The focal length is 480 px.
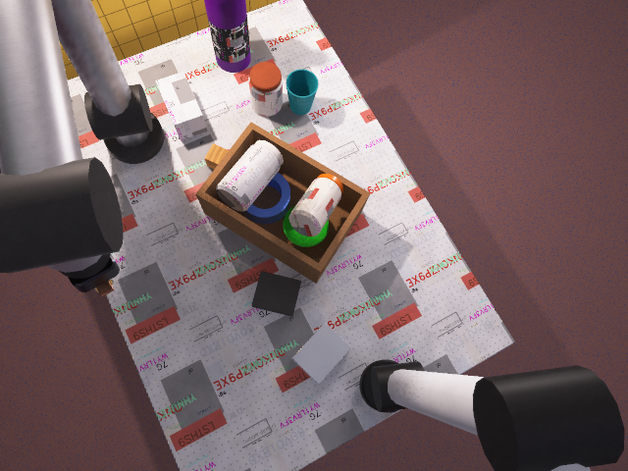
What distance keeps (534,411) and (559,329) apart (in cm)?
161.4

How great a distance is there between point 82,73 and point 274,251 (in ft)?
1.62

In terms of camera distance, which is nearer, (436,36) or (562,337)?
(562,337)

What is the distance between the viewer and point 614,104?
6.852 ft

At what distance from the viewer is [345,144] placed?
116.6cm

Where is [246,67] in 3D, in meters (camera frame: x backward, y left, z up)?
(-1.209, 0.169, 0.424)

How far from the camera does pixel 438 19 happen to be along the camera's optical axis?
7.081 ft

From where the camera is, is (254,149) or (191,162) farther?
(191,162)

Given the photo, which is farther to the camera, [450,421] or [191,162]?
[191,162]

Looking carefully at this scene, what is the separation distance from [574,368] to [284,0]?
1.18 meters

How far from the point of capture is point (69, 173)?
0.46 meters

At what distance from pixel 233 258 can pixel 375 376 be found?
0.41 meters

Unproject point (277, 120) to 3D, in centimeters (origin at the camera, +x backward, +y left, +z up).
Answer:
(-117.2, 9.0, 28.2)

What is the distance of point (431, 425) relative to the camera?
1.65 m

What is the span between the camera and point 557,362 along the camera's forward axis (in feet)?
5.73

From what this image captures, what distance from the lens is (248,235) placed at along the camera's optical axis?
3.386ft

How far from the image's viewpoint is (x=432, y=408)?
0.60 meters
